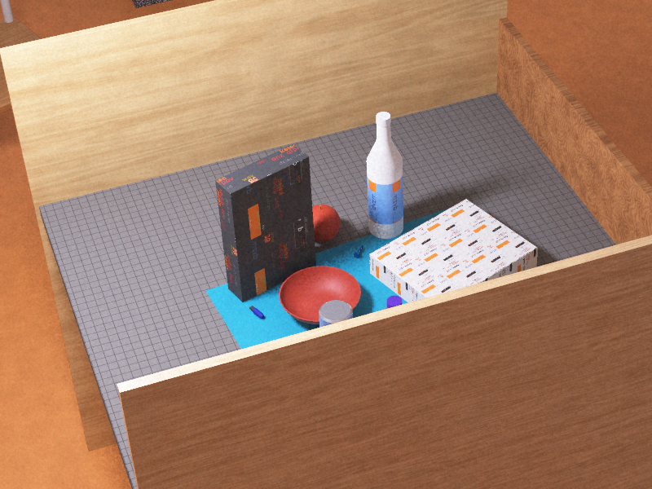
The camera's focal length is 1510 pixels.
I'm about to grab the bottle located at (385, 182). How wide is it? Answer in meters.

0.07 m

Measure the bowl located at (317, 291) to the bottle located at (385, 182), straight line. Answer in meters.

0.27 m

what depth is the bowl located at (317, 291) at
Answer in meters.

3.16 m

